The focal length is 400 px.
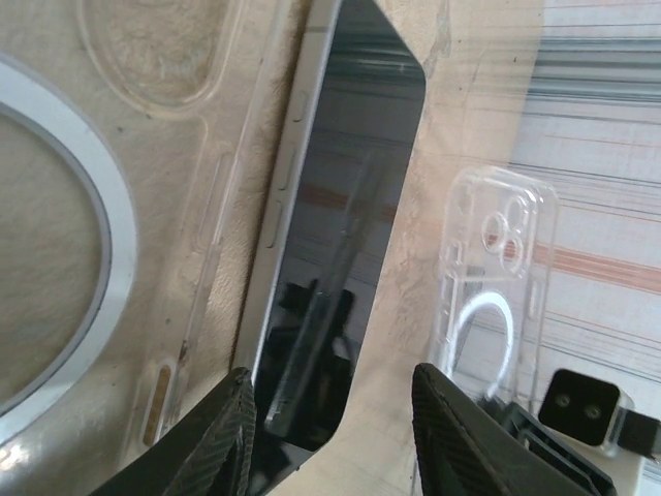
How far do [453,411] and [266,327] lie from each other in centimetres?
5.5

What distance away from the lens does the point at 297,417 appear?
0.14m

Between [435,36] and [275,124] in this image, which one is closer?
[275,124]

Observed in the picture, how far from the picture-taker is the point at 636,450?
0.754ft

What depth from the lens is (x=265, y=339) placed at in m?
0.11

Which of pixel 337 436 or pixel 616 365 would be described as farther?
pixel 616 365

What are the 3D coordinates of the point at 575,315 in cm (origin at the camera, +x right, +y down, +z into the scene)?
(33.2, 9.4, 53.1)

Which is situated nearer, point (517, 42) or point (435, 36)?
point (435, 36)

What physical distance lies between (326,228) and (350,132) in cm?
3.0

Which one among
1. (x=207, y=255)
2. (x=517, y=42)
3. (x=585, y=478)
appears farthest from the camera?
(x=517, y=42)

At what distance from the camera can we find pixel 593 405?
244mm

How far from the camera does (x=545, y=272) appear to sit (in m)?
0.55

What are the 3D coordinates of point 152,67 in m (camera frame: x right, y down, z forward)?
(-0.029, -0.030, 0.067)

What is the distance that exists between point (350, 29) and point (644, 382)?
1.956ft

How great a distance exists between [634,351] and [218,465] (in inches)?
23.63

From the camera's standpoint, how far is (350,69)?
0.11m

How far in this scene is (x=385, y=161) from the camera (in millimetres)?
152

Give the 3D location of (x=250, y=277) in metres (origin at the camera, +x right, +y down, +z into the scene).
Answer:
(-0.019, 0.008, 0.104)

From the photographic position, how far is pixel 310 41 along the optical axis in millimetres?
99

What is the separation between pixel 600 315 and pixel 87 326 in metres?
0.61

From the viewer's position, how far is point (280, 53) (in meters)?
0.09

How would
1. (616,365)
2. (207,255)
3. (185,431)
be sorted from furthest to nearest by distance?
1. (616,365)
2. (207,255)
3. (185,431)

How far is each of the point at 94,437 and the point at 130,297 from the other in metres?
0.03
